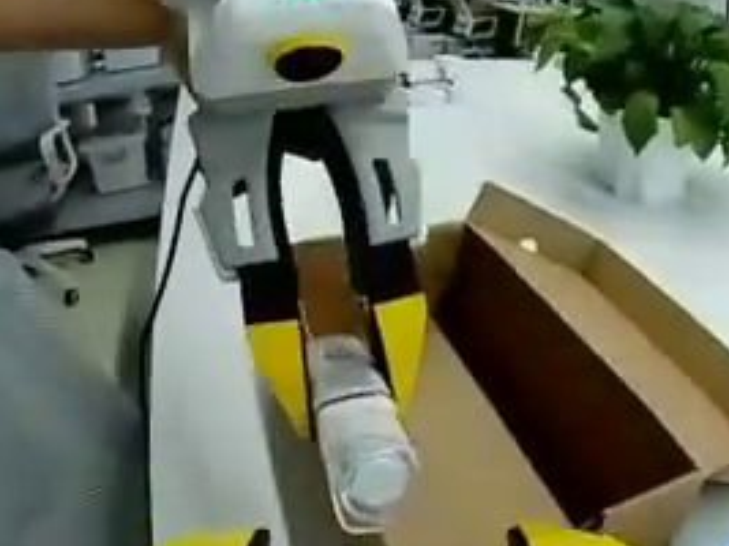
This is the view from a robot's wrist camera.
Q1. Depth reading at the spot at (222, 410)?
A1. 15.9 inches

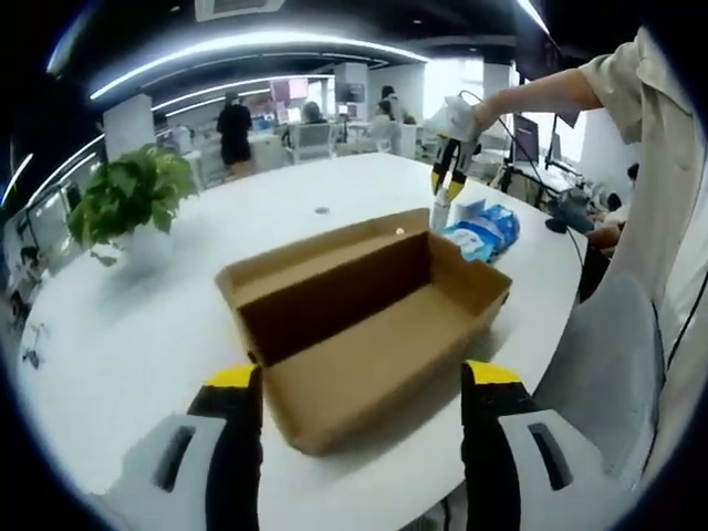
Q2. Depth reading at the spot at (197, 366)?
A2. 9.4 inches

